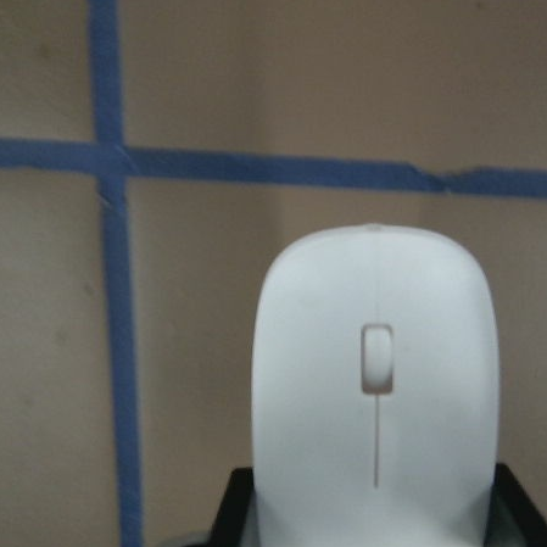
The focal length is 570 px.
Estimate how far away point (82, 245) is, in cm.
20.1
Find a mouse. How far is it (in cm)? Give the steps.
Position in the image: (377, 368)
Edge pixels: (252, 403), (497, 403)
Span in pixels = 497 - 252 = 245 px
Physical span ≈ 5.9 cm
Depth = focal length * physical span / span in pixels = 570 * 5.9 / 245 = 13.7 cm
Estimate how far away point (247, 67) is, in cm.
18.6
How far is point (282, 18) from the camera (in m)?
0.182
